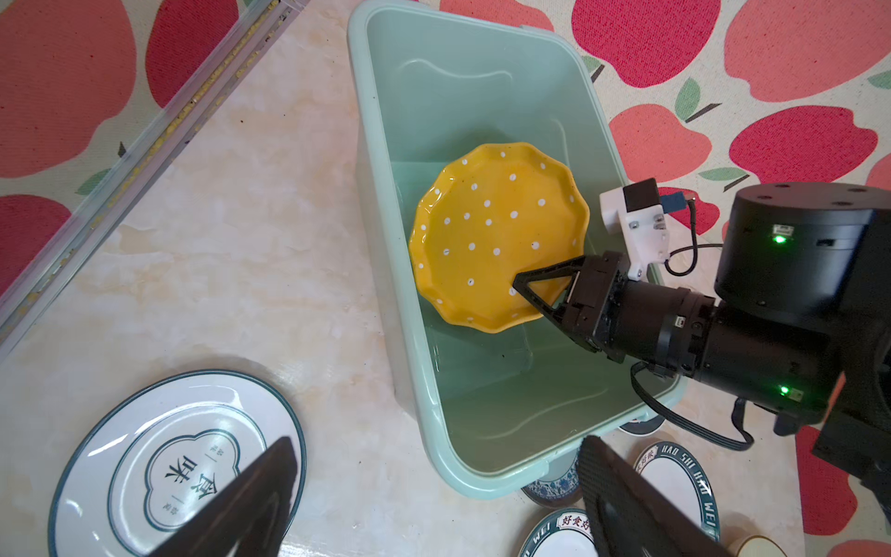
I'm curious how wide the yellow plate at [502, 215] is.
about 14.9 centimetres
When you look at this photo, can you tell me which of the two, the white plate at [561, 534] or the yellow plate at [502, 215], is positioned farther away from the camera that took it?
the white plate
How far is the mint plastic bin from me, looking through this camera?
about 34.4 centimetres
